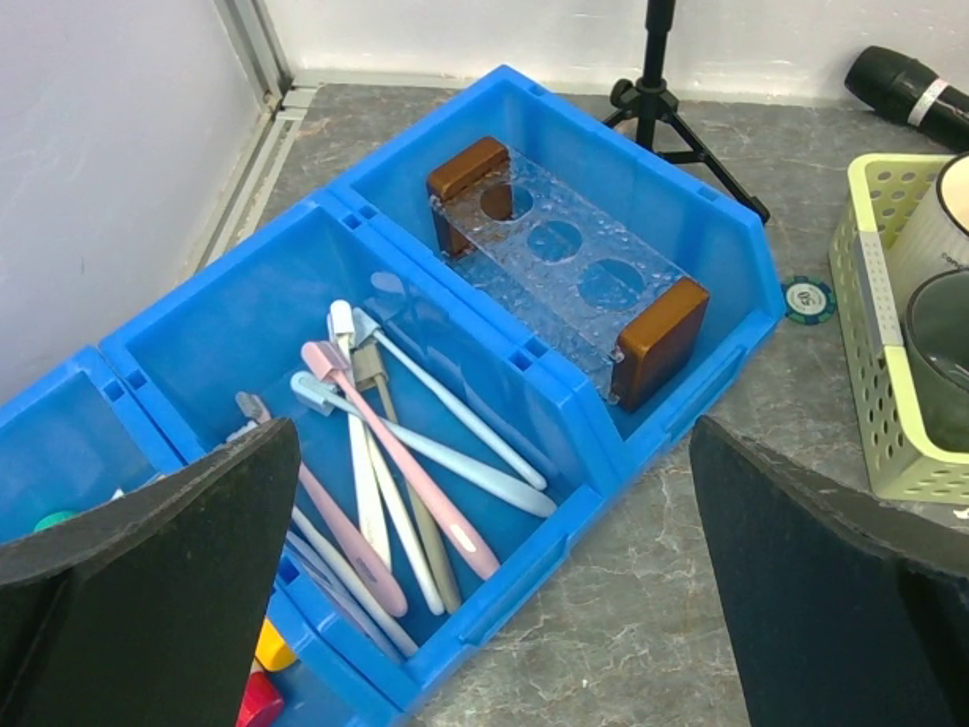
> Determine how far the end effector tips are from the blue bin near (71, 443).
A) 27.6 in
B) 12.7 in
B)
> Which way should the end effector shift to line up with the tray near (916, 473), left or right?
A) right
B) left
A)
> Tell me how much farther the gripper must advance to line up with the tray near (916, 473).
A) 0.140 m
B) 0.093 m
B)
